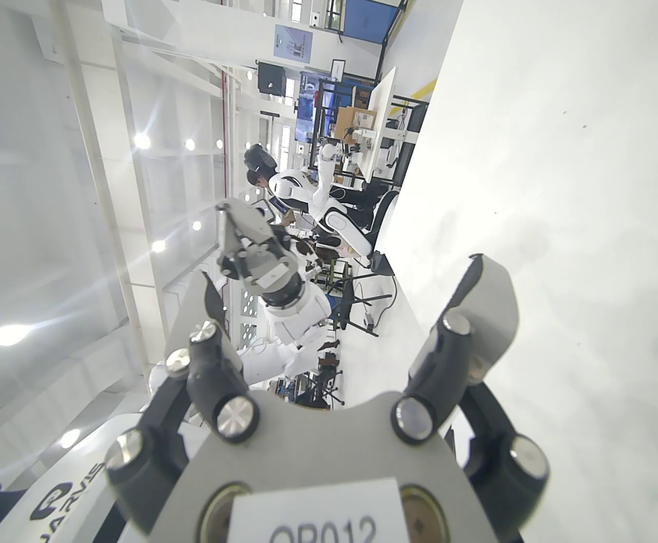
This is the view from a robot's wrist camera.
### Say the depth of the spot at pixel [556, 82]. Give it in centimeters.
Roughly 20.4 cm from the viewpoint.

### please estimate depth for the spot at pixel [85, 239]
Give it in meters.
Roughly 3.160 m.

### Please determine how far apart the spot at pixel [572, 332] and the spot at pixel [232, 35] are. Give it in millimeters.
That's roughly 6031 mm.

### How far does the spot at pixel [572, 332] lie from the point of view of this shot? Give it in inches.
6.3 in from the camera.

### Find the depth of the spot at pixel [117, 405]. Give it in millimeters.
Close to 3867 mm.

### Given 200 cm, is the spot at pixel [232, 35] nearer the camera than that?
No

